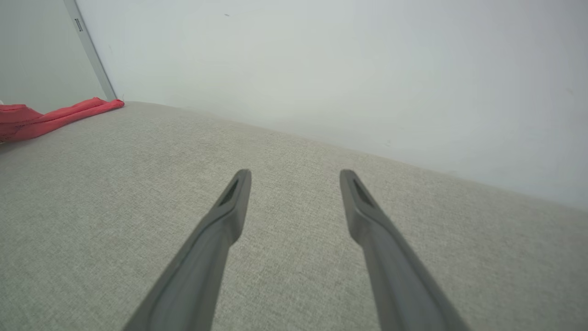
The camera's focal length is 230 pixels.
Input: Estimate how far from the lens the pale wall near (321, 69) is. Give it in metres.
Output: 0.45
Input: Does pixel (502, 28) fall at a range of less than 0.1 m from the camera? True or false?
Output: false
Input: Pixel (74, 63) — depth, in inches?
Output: 28
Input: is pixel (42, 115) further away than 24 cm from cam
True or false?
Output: true
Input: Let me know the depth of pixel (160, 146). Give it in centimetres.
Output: 32
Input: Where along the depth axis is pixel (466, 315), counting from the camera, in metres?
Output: 0.15
